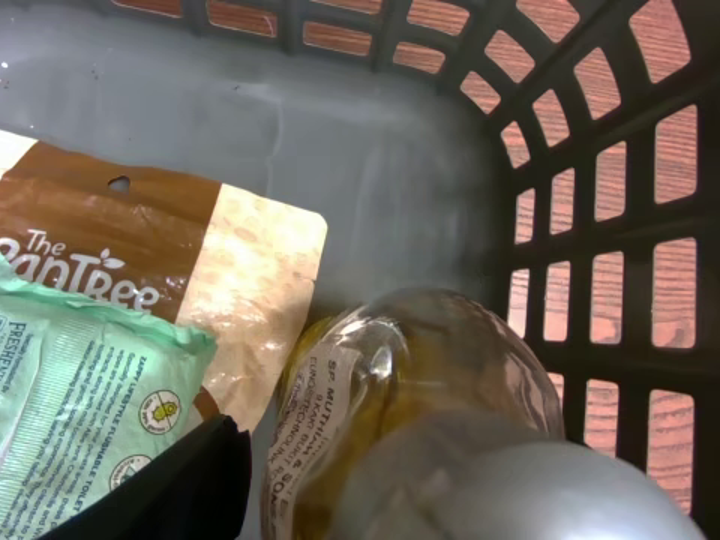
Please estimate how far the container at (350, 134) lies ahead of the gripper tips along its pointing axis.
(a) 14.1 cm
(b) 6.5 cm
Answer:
(a) 14.1 cm
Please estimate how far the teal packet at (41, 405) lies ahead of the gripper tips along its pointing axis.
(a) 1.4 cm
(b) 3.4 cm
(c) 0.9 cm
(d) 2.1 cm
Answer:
(b) 3.4 cm
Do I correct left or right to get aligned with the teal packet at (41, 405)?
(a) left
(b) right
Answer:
(a) left
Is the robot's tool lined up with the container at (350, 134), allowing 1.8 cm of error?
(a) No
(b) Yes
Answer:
(a) No
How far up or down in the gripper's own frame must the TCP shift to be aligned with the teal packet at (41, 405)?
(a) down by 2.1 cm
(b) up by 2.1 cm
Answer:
(a) down by 2.1 cm
